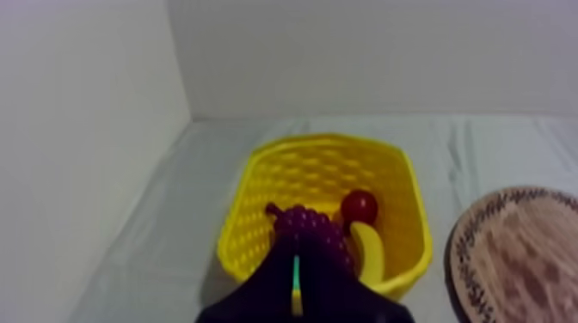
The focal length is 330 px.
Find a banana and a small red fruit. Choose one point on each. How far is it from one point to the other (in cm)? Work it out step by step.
Banana: pixel (370, 250), depth ≈ 35.5 cm
Small red fruit: pixel (359, 206), depth ≈ 42.1 cm
Gap in the image plane ≈ 4.1 cm
Depth gap = 42.1 − 35.5 = 6.6 cm
Total distance = √(gap in the image plane² + depth gap²) = √(4.1² + 6.6²) = 7.8 cm
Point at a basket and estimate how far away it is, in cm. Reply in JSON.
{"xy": [257, 206], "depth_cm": 41.0}
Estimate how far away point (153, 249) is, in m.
0.463
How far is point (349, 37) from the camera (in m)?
0.631
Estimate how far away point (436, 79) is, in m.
0.643
